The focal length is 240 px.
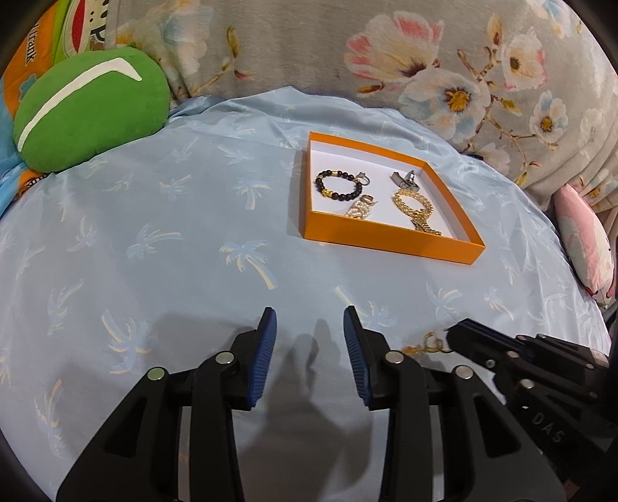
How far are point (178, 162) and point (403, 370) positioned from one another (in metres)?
0.313

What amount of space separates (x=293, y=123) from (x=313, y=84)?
11.3cm

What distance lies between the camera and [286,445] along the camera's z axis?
9.4 centimetres

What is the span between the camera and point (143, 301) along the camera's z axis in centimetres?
13.2

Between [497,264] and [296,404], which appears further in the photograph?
[497,264]

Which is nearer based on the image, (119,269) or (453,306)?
(119,269)

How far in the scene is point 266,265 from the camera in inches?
7.05

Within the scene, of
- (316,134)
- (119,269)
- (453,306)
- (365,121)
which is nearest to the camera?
(119,269)

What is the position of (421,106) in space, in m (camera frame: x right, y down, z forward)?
(0.244, -0.313, 0.405)

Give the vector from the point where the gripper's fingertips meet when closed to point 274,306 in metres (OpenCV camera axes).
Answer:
(-0.023, 0.003, 0.026)

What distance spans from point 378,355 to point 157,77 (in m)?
0.558

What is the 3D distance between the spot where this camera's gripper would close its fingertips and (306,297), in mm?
37

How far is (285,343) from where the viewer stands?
0.454ft

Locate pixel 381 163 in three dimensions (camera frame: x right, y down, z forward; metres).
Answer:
(0.120, -0.144, 0.363)

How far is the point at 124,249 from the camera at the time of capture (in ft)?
0.509

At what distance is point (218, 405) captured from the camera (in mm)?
55

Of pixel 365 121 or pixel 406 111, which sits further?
pixel 406 111

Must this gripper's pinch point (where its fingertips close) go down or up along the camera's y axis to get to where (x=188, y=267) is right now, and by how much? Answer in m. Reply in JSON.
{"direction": "up", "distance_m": 0.022}

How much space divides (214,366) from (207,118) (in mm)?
417

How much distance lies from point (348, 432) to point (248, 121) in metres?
0.425

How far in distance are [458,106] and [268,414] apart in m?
0.602

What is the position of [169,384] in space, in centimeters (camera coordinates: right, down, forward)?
(-4.9, 4.7, 6.2)

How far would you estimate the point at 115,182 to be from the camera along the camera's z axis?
20.9 centimetres

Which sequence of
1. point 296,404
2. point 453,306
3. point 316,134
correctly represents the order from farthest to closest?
point 316,134 > point 453,306 > point 296,404

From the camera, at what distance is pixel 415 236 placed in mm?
207

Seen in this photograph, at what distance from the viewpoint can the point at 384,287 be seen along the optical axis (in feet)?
0.615

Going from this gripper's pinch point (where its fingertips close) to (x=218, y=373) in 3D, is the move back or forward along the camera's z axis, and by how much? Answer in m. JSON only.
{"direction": "back", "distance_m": 0.063}
